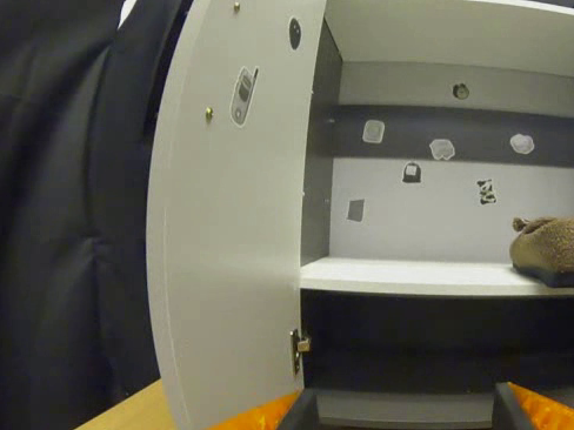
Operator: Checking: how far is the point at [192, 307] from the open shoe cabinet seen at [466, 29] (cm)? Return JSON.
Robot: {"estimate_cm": 62.0}
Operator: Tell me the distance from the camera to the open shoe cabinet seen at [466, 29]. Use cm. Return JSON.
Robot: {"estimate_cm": 51.8}
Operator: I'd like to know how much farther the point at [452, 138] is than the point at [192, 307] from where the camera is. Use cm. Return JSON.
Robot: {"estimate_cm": 42.9}
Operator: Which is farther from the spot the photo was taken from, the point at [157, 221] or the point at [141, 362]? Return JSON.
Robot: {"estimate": "point at [141, 362]"}
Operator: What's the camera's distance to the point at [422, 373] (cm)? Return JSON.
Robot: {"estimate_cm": 54.1}
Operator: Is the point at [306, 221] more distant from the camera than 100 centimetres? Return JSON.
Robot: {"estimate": false}
